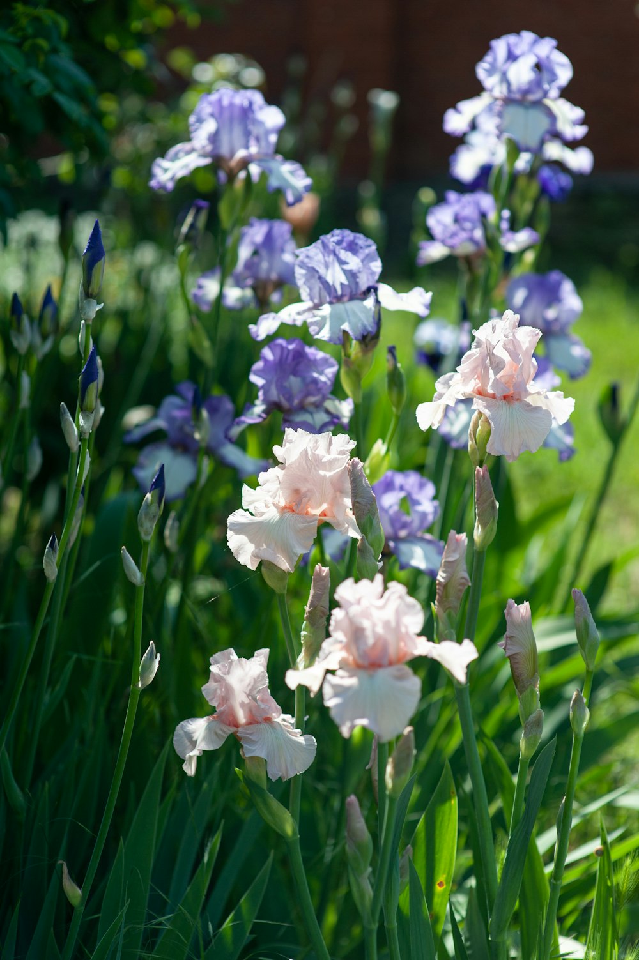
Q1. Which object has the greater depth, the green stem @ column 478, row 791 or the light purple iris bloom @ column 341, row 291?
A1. the light purple iris bloom

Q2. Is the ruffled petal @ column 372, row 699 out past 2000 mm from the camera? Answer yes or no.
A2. no

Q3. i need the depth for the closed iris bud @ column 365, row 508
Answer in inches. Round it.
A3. 39 in

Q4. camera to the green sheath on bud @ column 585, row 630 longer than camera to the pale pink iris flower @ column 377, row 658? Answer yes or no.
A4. yes

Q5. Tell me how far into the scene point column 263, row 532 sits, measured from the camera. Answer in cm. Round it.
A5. 97 cm

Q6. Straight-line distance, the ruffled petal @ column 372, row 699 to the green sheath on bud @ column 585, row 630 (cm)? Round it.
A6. 22 cm

